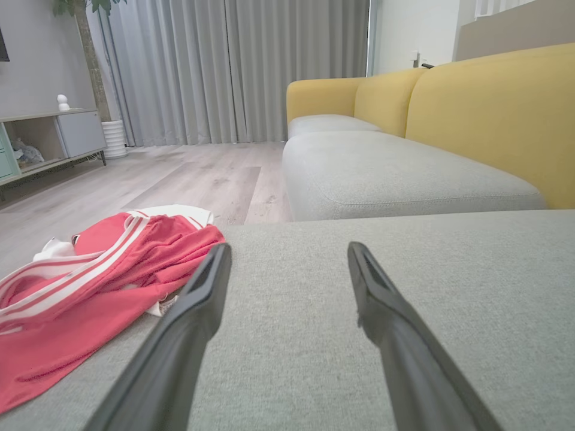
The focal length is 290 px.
The red garment at 77,288: less than 5 inches from camera?
A) Yes B) No
B) No
From the camera, how far is the spot at 558,195?
A) 27.6 inches B) 13.4 inches
A) 27.6 inches
31 inches: is the spot at 472,42 farther than that from the camera?
A) No B) Yes
B) Yes
